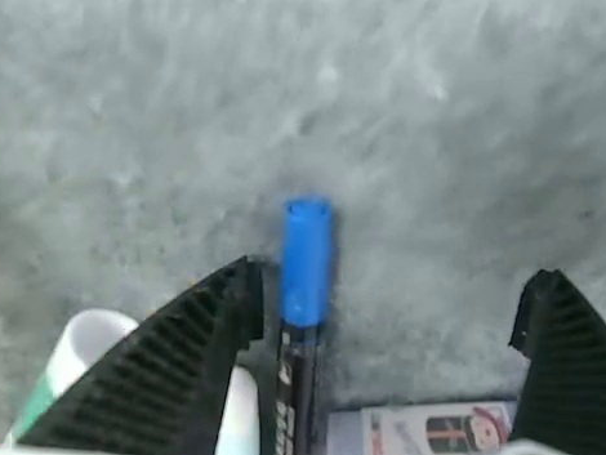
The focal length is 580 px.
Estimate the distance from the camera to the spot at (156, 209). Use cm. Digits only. 11.6
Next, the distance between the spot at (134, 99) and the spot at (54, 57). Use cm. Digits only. 1.5
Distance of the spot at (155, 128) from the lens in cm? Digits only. 10.7
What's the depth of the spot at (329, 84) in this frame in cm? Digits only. 10.1
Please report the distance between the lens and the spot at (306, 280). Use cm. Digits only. 11.3
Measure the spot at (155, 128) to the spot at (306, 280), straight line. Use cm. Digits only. 4.0
